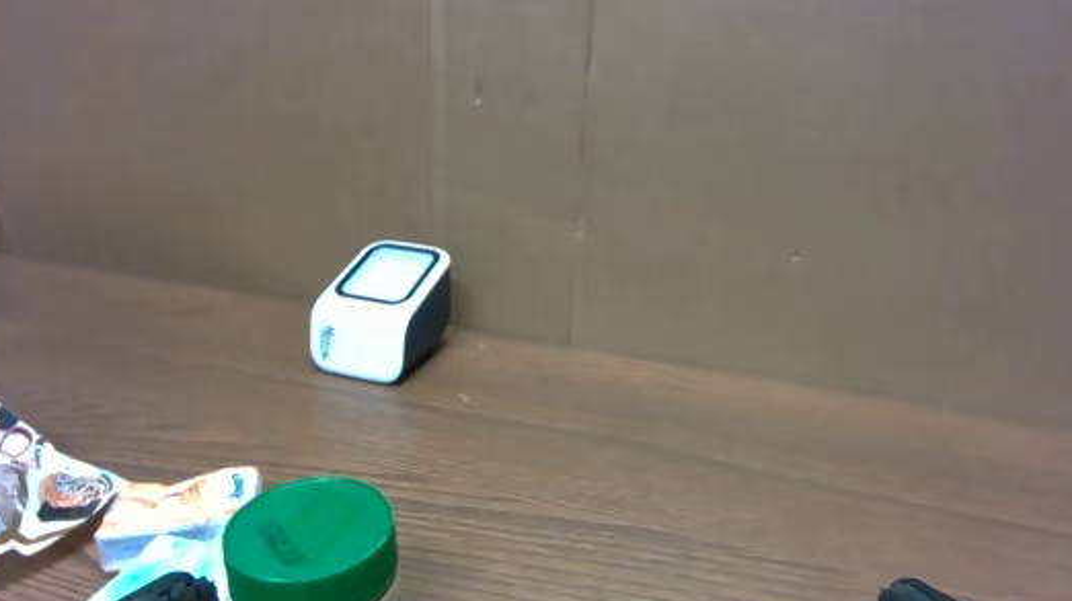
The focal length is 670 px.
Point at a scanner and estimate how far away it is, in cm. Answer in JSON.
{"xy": [380, 310], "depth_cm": 54.6}
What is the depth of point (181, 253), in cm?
77.6
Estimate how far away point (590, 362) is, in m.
0.62
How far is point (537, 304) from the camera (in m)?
0.65
